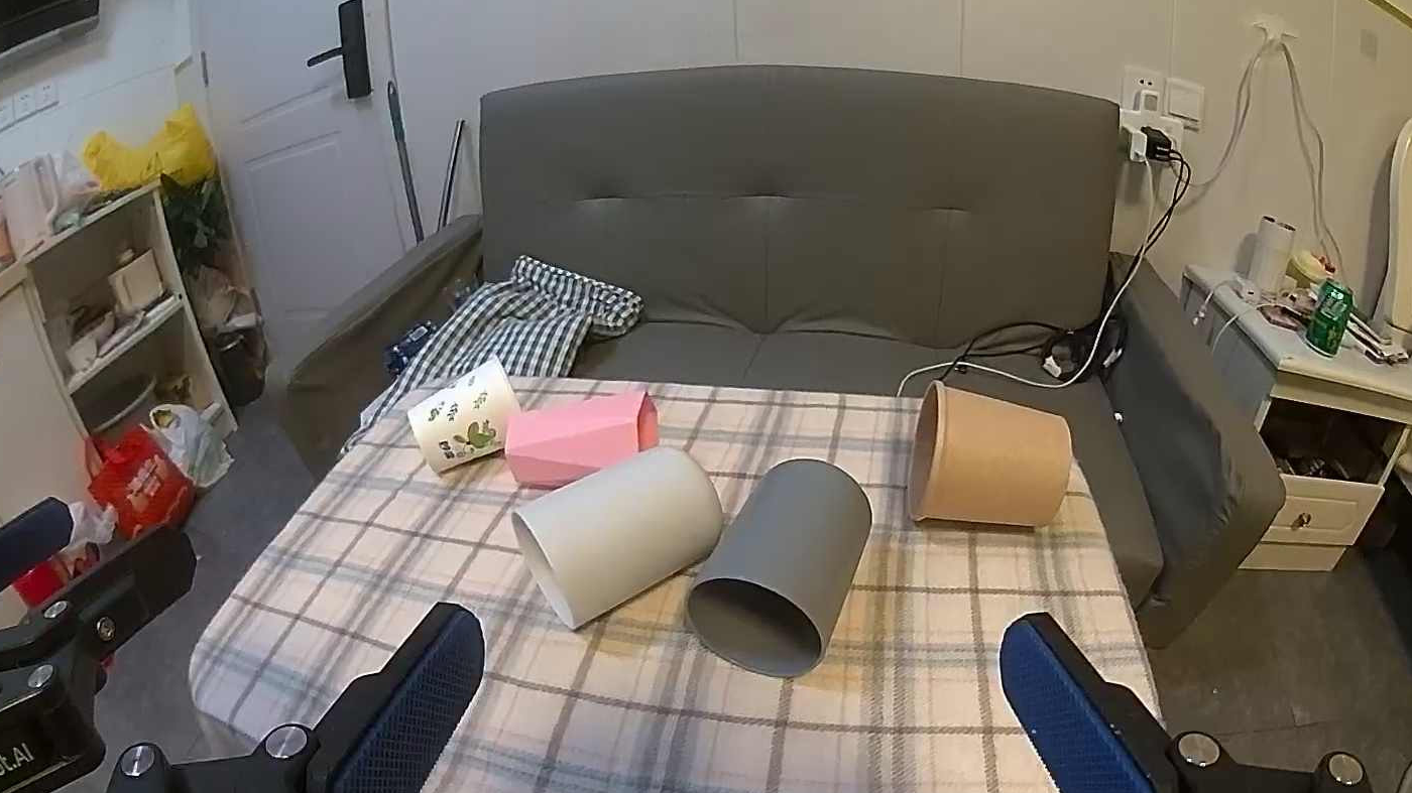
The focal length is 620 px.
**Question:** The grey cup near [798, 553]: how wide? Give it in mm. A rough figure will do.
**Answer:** 65

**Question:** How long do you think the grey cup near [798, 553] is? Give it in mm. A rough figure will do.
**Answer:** 116

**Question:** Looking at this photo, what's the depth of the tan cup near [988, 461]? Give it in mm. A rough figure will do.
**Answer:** 339

